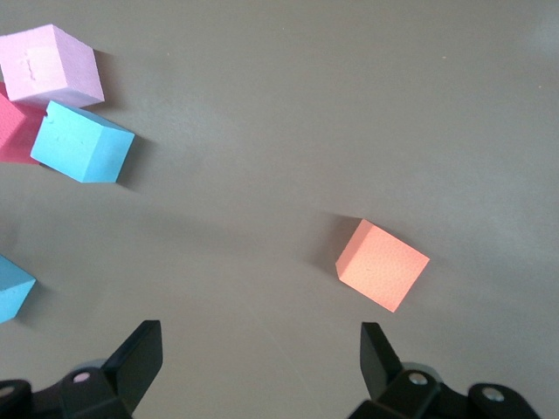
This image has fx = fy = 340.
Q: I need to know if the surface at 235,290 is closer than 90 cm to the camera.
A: yes
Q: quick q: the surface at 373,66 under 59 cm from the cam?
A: yes
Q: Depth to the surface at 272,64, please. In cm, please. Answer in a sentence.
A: From the lens, the surface at 272,64 is about 36.1 cm away.
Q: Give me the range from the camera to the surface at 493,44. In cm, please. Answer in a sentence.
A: From the lens, the surface at 493,44 is about 34.1 cm away.
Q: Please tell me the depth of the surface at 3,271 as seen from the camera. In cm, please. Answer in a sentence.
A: Relative to the camera, the surface at 3,271 sits at a depth of 39.0 cm.
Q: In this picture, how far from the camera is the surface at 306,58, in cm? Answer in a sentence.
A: The camera depth at the surface at 306,58 is 35.8 cm.
